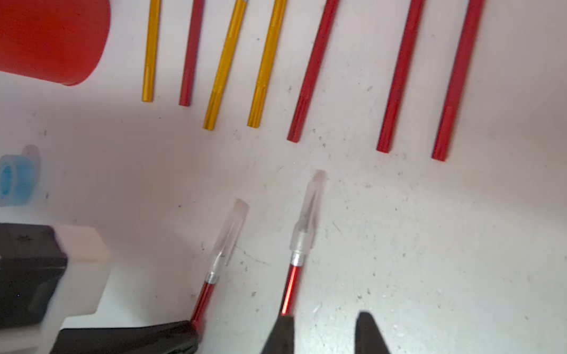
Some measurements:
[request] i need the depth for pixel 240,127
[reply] I'd say 262 mm.
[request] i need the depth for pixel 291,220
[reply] I'd say 237 mm.
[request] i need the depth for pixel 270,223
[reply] I'd say 246 mm.
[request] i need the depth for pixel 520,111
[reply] I'd say 162 mm.
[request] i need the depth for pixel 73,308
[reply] I'd say 182 mm.
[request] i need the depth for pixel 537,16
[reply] I'd say 157 mm.
